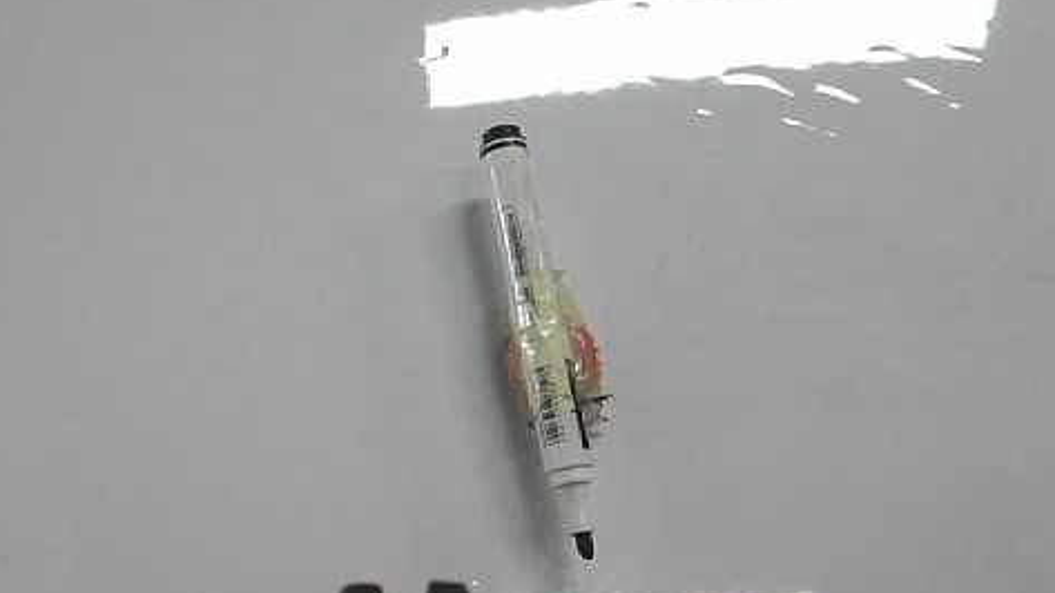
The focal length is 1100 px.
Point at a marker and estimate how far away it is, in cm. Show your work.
Position in the image: (552, 355)
Edge pixels: (482, 147), (592, 479)
Size in the image = √((592 - 482)² + (479 - 147)²) = 350 px
True size ≈ 11.2 cm
Depth = focal length × true size / size in the image = 1100 × 11.2 / 350 = 35.2 cm
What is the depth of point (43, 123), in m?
0.378
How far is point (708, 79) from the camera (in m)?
0.390
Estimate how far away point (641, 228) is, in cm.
37.2
